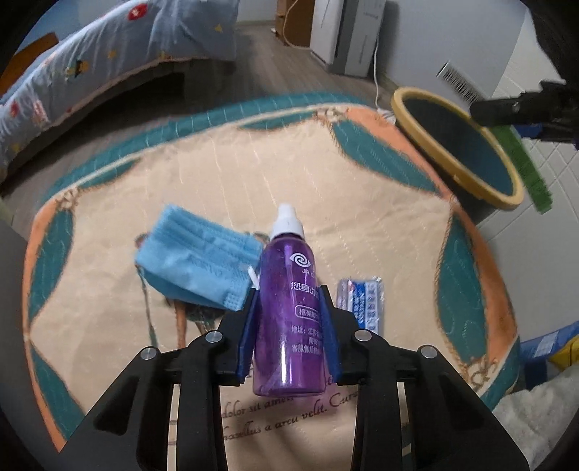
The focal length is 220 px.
Determine the vector, in inches, from the camera's origin to the purple spray bottle, with components along x right, y up, z backward.
(0.0, -1.2, -3.6)
Relative to the camera, where is the blue face mask? Axes are x right, y up, z backward; units are inches.
(-2.2, -0.4, -5.0)
Output the position of the small blue-white packet relative to the camera: x, y, z in inches, axes x right, y up, z backward.
(1.7, -1.6, -5.1)
